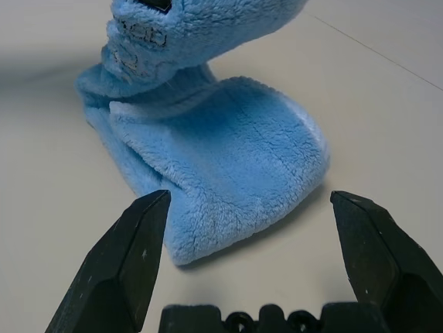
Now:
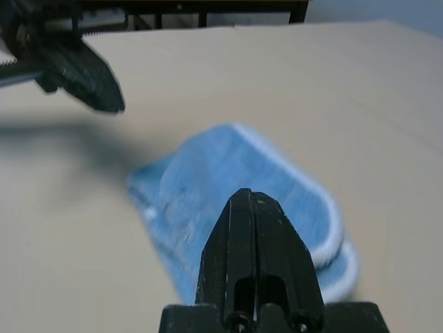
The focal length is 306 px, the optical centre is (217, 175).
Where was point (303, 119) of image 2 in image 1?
[276, 47]
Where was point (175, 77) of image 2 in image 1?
hidden
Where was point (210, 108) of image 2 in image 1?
hidden
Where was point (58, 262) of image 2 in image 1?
[14, 199]
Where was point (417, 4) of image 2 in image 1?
out of view
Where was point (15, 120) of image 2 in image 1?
out of view
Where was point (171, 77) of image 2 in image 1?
hidden
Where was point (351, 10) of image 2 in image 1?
out of view
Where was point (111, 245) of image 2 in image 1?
[73, 179]
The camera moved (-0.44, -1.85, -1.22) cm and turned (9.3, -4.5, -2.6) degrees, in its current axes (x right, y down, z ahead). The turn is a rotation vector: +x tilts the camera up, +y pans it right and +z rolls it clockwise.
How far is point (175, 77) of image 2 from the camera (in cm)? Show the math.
In image 1: hidden, so can't triangulate
Depth by eye ≈ 44.3 cm
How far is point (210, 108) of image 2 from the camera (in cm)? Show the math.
In image 1: hidden, so can't triangulate
Depth by eye ≈ 38.3 cm
